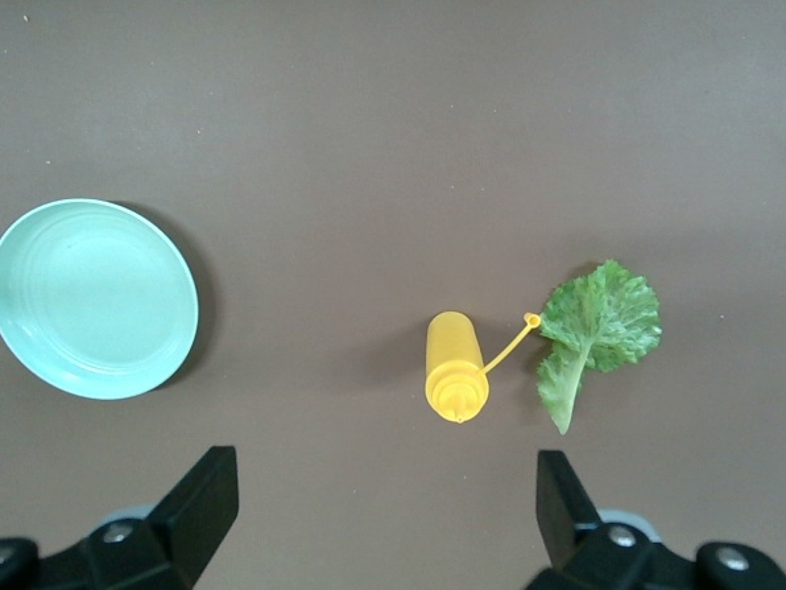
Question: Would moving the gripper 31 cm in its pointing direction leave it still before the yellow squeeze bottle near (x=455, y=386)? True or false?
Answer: false

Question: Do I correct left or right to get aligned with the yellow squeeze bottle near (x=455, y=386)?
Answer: right

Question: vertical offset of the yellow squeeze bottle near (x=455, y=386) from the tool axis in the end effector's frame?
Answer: down: 4.4 cm

